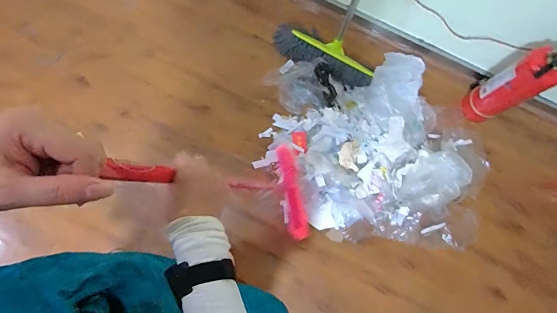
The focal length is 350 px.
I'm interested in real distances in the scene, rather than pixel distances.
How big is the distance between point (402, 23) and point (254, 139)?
72.2 cm

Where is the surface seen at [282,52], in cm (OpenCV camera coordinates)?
(1.7, -41.1, 140.2)

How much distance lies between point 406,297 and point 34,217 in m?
1.294

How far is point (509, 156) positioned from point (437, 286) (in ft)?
1.986

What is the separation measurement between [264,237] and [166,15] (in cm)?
100.5

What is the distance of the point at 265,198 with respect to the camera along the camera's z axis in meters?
1.323

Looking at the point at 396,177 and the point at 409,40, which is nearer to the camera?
the point at 396,177

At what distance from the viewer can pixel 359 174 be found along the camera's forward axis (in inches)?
49.25

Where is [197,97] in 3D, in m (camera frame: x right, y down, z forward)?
(-0.315, -0.232, 1.392)

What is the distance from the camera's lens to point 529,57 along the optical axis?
1095mm

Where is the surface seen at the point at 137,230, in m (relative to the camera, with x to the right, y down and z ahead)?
(-0.526, 0.276, 1.331)

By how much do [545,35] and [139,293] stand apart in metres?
1.327

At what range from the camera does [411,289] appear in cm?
122.8

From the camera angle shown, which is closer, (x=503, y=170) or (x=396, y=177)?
(x=396, y=177)

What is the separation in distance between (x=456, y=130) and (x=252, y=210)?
0.859 meters

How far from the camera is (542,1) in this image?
3.442 ft

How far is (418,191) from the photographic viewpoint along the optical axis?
123.4 cm

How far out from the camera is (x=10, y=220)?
1.171 m

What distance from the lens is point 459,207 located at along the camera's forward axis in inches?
51.30

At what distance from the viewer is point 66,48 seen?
4.724 ft
